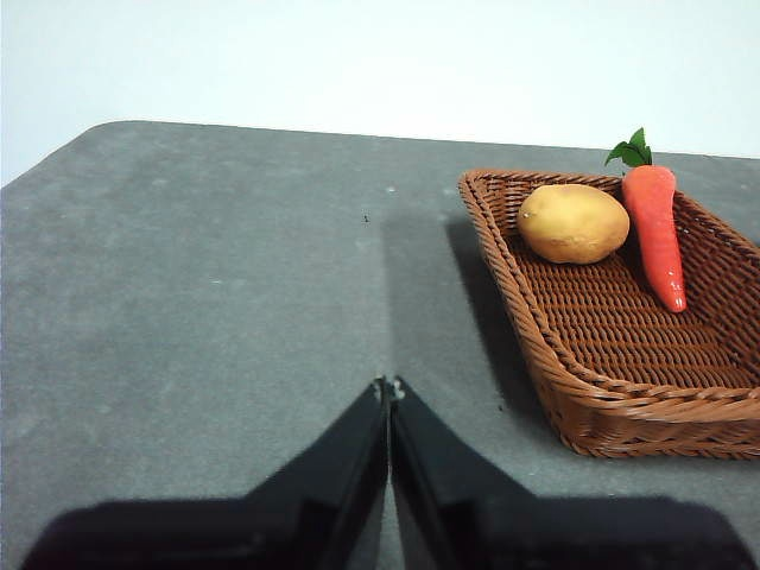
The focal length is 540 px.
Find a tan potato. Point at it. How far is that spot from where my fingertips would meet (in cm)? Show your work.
Where the fingertips would meet: pixel (393, 415), depth: about 12.3 cm
Tan potato: pixel (568, 222), depth: about 39.8 cm
Forward = object depth - fingertip depth = 39.8 - 12.3 = 27.5 cm
Right of the fingertips: about 13.1 cm
Down from the fingertips: about -7.6 cm
Straight-line distance = sqrt(forward^2 + right^2 + down^2) = sqrt(27.5^2 + 13.1^2 + (-7.6)^2) = 31.4 cm
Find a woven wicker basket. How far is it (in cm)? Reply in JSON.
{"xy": [610, 355], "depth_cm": 34.0}
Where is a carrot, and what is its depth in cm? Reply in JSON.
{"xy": [647, 184], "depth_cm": 43.7}
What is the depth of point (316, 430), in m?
0.28
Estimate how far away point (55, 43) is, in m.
0.67
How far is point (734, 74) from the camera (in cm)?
74.7
